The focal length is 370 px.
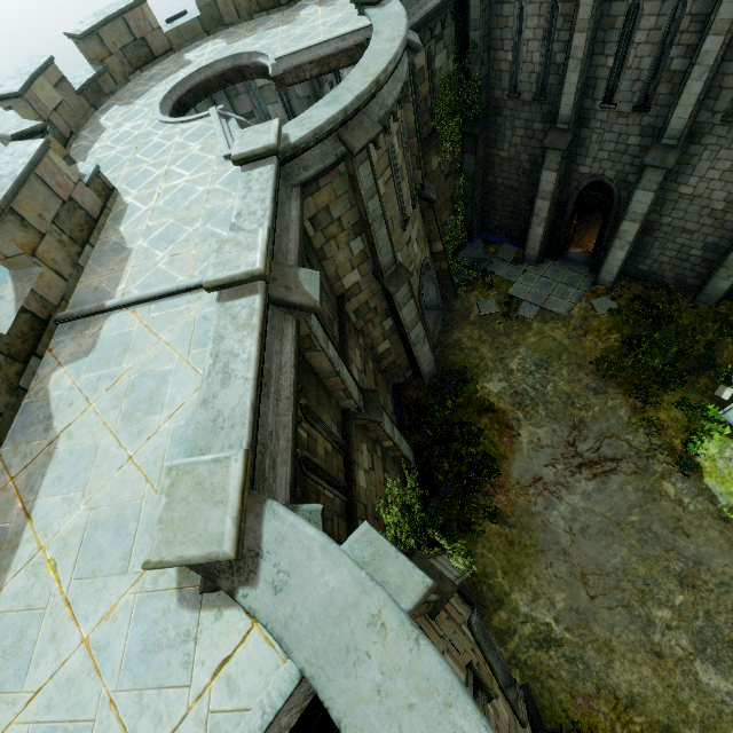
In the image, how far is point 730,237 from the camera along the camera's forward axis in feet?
39.4

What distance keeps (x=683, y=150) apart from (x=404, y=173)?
831 centimetres

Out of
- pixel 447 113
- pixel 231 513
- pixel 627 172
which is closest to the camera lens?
pixel 231 513

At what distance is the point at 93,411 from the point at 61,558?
5.83 ft

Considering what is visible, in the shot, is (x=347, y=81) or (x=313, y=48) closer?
(x=347, y=81)

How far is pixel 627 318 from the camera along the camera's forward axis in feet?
46.4

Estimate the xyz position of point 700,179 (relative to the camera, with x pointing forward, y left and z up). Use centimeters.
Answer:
(1145, -1043, 585)

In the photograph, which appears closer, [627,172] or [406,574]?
[406,574]

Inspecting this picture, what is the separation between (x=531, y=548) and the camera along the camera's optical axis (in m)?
11.5

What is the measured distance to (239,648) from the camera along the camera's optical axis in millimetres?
3078

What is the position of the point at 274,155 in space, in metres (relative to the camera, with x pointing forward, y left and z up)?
(6.79, 1.71, 3.91)

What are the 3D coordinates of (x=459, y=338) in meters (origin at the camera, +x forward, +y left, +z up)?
(16.30, -4.15, 1.25)

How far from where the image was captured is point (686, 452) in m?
11.5

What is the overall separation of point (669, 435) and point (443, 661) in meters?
13.0

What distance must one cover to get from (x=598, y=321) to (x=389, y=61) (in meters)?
12.0

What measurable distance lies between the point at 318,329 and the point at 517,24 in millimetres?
12600

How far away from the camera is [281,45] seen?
33.2ft

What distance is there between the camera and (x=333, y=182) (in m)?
8.40

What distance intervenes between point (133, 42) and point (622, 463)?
20.6 m

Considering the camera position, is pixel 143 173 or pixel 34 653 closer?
pixel 34 653

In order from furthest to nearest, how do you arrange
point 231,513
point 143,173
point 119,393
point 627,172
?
1. point 627,172
2. point 143,173
3. point 119,393
4. point 231,513

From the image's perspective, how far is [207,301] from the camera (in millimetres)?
5426

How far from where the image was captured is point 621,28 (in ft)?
33.3
